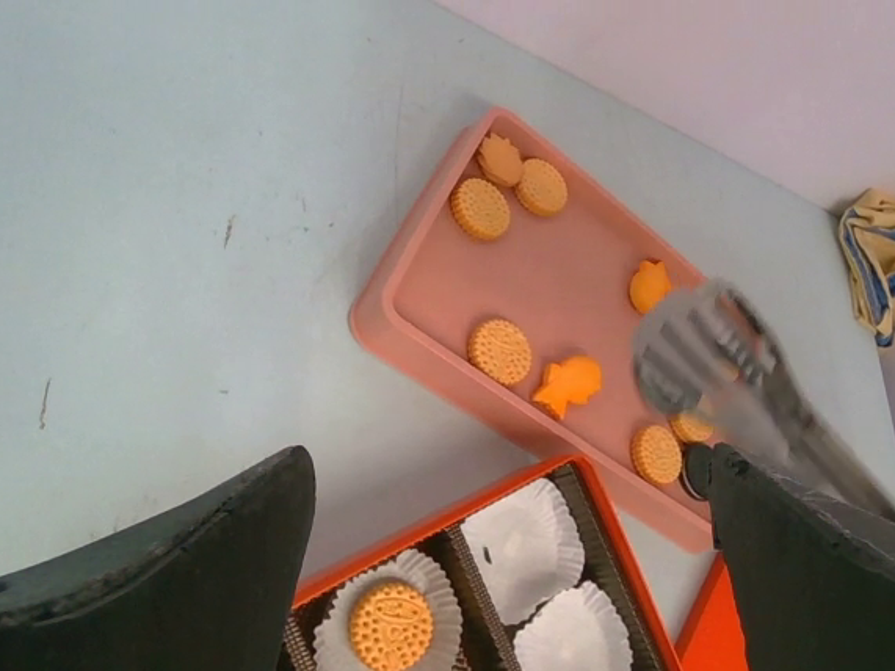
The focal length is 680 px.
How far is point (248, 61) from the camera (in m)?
0.447
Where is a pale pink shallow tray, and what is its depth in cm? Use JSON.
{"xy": [544, 278], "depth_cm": 52.7}
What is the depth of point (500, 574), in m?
0.442
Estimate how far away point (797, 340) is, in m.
0.749
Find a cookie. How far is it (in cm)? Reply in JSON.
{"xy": [391, 627], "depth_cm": 37.9}
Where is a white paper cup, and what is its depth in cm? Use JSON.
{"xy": [521, 533], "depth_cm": 45.9}
